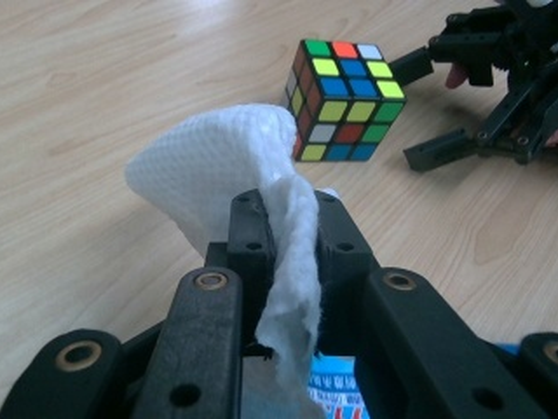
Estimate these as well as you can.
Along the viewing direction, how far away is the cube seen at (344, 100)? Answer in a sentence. It's about 21.9 centimetres away.
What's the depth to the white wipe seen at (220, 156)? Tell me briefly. 12.1 centimetres or so.
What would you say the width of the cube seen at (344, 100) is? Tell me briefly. About 7.9 centimetres, judging by the image.
